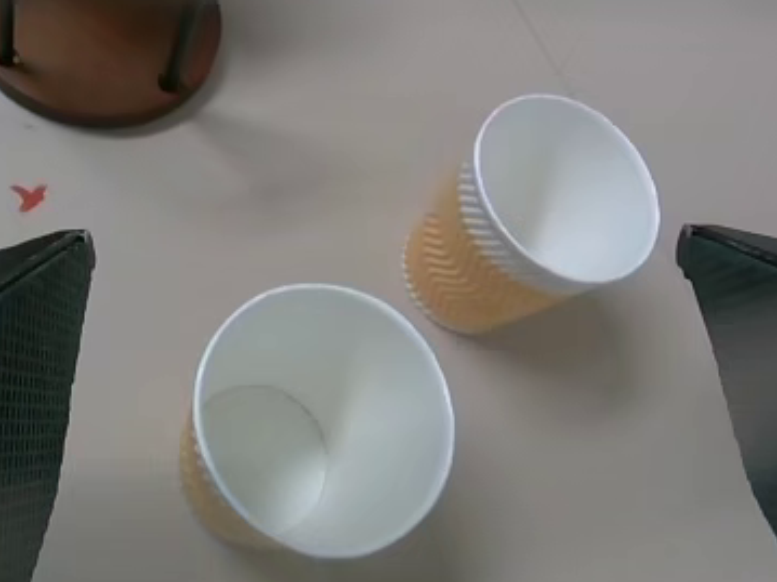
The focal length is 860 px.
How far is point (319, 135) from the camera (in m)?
0.371
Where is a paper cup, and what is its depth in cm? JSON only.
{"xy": [546, 219], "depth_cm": 35.0}
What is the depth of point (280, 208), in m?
0.348
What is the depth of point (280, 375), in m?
0.309
